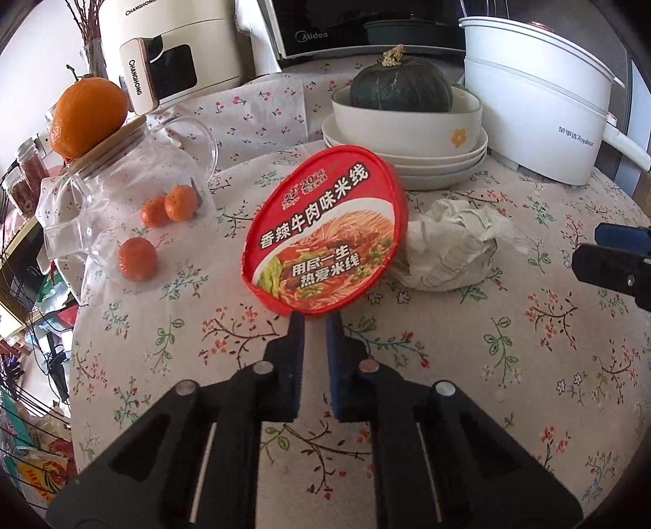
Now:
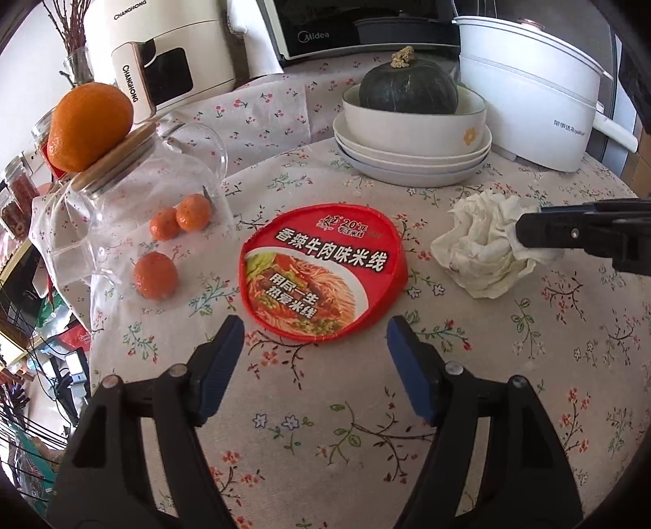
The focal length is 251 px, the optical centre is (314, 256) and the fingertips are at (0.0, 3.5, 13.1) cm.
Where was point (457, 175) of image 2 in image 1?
[444, 178]
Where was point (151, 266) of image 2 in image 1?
[130, 248]
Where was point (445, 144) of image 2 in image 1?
[431, 144]
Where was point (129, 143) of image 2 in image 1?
[118, 134]
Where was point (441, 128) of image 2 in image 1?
[427, 127]
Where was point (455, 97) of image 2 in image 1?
[446, 96]
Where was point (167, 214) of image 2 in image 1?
[157, 202]
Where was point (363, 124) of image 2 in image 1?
[349, 122]
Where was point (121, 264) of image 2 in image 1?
[113, 246]
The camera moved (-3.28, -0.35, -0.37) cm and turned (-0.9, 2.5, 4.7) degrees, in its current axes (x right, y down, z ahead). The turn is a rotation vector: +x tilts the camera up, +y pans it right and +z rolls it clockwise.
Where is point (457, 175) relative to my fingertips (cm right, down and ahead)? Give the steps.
Same point in image 1: (444, 178)
Lens distortion: too large to triangulate
Depth ≈ 18.8 cm
Right of the camera ≈ 12.7 cm
Down from the camera ≈ -7.2 cm
Offset = (right, down, depth) - fingertips = (12.7, -7.2, 18.8) - (0.0, 3.5, 13.1) = (12.7, -10.7, 5.7) cm
Would closing now pinch that exact spot? no
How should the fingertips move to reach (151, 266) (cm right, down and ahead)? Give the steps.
Same point in image 1: (130, 248)
Lens distortion: too large to triangulate
Depth ≈ 17.4 cm
Right of the camera ≈ -13.4 cm
Down from the camera ≈ 0.8 cm
Offset = (right, down, depth) - fingertips = (-13.4, 0.8, 17.4) - (0.0, 3.5, 13.1) = (-13.4, -2.7, 4.3) cm
Would closing now pinch that exact spot? no
